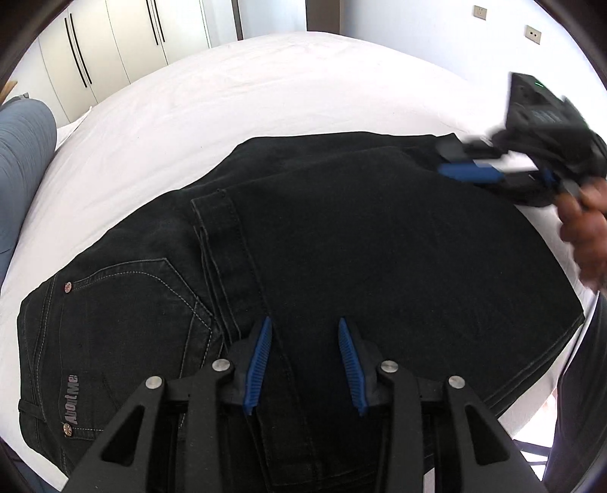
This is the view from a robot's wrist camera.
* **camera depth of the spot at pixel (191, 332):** 12.2 cm
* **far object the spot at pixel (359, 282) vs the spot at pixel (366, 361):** The spot at pixel (359, 282)
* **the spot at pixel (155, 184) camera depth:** 19.2 cm
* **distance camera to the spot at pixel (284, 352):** 12.0 cm
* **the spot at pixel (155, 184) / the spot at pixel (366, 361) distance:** 23.4 cm
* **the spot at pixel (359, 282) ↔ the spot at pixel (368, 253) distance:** 2.0 cm
